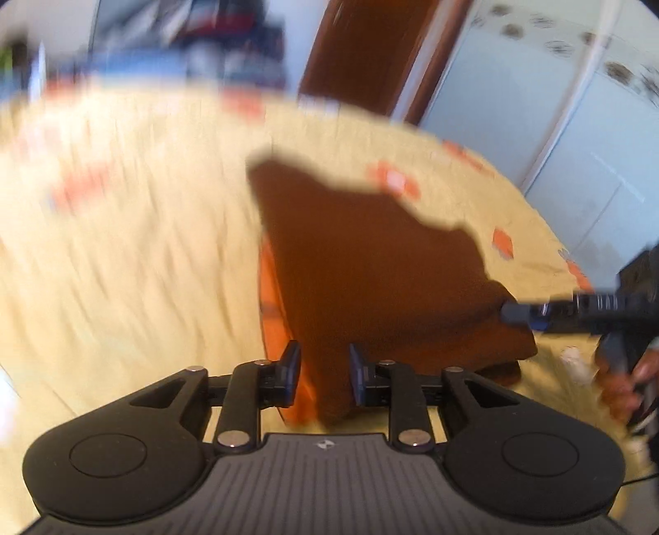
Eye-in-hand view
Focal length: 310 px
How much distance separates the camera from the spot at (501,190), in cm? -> 64.8 cm
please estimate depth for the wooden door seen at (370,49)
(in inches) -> 82.7 in
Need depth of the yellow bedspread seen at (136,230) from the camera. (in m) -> 0.234 m
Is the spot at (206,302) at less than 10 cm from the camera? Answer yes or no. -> no
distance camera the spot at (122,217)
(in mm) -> 237 mm
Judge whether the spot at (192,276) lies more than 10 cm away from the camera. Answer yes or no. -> yes
